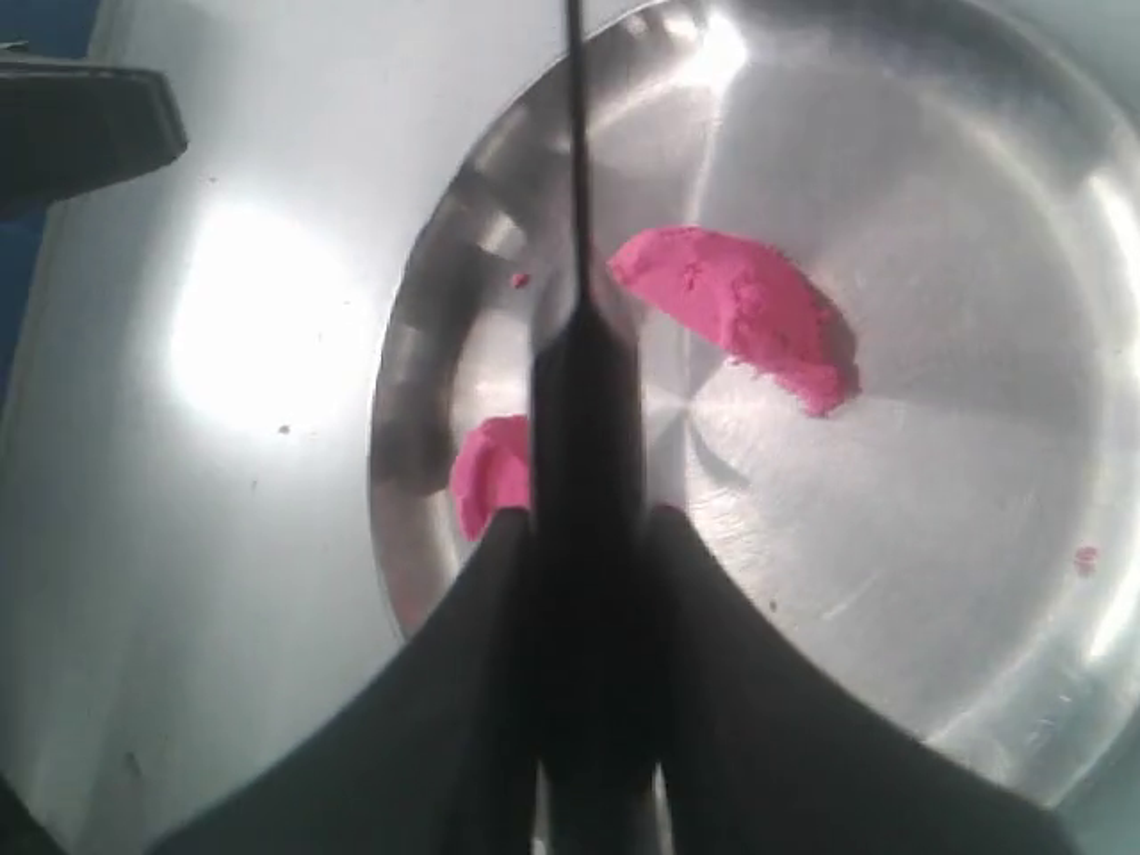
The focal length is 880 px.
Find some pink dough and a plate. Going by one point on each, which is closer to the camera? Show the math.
Pink dough: at (731, 289), depth ≈ 24.7 cm
Plate: at (932, 535), depth ≈ 21.2 cm
Compare the depths: 21.2 < 24.7
Answer: plate
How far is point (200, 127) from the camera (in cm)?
53.1
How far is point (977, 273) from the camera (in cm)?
21.9
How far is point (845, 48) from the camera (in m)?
0.254
